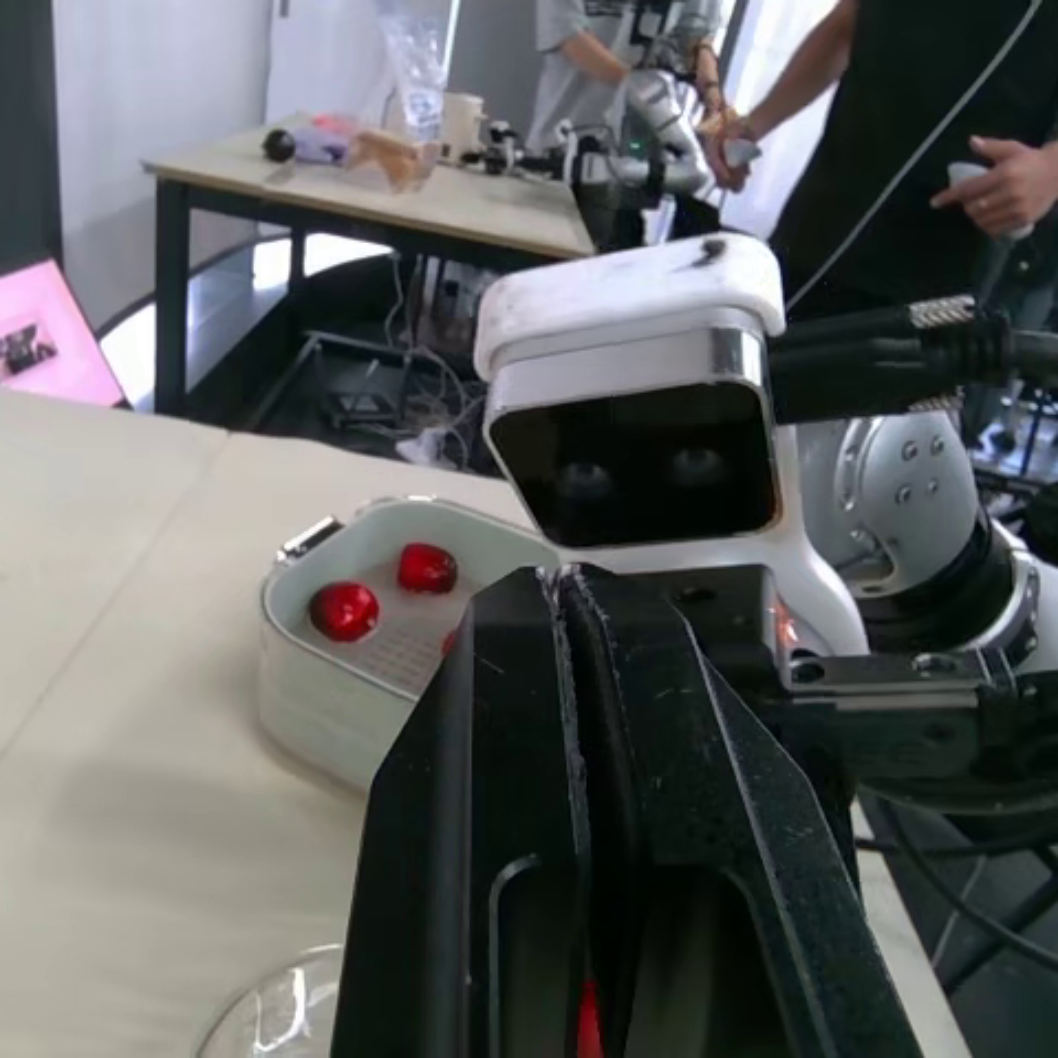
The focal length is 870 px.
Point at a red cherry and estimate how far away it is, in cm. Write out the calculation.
Location: (342, 607)
Edge pixels: (311, 612), (378, 612)
Size in pixels = 378 − 311 = 67 px
True size ≈ 3.0 cm
Depth = focal length × true size ÷ size in pixels = 870 × 3.0 ÷ 67 = 39.0 cm
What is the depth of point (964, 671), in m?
0.133
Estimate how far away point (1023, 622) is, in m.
0.266
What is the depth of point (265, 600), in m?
0.356
